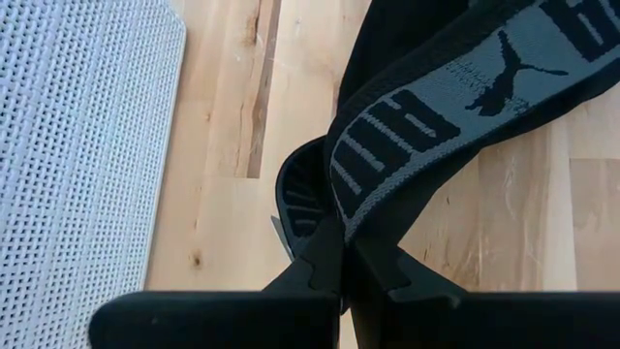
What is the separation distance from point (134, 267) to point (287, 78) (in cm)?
17.4

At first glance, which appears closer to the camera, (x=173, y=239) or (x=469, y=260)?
(x=469, y=260)

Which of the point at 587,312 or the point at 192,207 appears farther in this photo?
the point at 192,207

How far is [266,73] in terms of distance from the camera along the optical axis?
24.1cm

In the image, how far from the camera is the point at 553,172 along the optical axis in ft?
0.594

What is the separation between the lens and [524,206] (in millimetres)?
181

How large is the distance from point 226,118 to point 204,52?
0.216ft

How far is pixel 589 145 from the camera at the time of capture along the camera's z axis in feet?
0.589

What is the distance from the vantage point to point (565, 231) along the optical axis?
17.3cm

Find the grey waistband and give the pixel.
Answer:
(363, 194)

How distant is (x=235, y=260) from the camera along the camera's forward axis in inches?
8.46

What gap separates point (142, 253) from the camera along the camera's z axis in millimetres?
225

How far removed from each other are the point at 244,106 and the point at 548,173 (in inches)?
8.08

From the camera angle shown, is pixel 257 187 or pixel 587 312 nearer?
pixel 587 312

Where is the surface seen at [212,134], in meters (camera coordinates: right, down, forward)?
(-0.077, -0.033, 0.241)

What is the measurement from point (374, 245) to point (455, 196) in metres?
0.132

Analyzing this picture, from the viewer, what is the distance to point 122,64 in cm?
19.8

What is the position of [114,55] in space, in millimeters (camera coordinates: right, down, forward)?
(-122, -75, 191)
